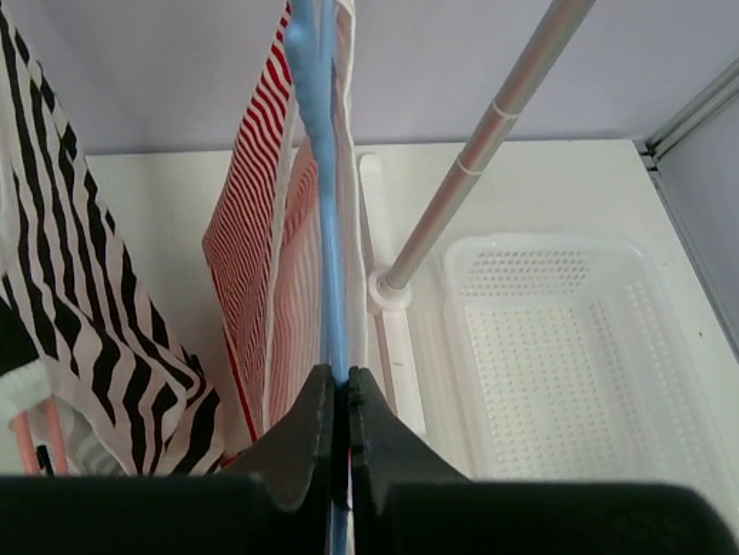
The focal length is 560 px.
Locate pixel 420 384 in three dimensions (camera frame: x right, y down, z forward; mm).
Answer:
(56, 119, 613)

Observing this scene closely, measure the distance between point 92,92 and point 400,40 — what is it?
0.317m

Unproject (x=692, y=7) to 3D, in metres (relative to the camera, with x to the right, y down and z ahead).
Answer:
(0.373, -0.311, 0.664)

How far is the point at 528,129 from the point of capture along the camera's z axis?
81.0 cm

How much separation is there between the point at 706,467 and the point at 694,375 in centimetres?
9.4

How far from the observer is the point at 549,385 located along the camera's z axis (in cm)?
65.4

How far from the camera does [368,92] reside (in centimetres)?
65.6

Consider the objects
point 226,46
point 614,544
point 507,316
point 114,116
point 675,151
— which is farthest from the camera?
point 675,151

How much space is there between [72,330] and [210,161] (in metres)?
0.398

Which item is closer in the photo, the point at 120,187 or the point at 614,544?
the point at 614,544

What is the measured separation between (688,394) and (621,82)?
1.390 feet

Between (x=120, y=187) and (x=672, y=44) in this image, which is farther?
(x=672, y=44)

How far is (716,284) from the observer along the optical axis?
2.778ft

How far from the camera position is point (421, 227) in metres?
0.510

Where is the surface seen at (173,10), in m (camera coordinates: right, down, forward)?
(-0.173, -0.235, 0.494)

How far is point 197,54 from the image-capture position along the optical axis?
545 millimetres

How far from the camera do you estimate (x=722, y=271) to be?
0.850 meters

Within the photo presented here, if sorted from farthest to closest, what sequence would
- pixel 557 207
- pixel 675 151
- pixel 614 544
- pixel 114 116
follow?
pixel 675 151, pixel 557 207, pixel 114 116, pixel 614 544

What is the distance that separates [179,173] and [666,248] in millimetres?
675

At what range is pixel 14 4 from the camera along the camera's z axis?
0.452 m

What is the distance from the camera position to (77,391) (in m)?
0.293

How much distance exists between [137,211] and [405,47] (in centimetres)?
34.4

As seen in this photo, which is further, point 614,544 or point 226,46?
point 226,46
